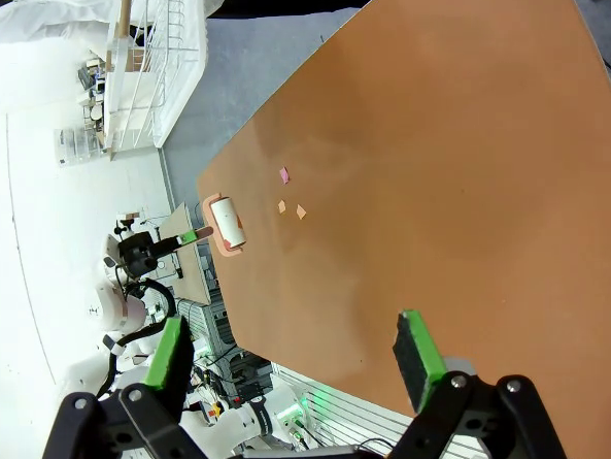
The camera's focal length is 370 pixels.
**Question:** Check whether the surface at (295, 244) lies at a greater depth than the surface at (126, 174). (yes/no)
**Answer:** no

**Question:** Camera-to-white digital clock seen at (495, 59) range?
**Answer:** not in frame

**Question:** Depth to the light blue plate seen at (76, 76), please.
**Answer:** not found

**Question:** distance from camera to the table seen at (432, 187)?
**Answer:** 17.1 in

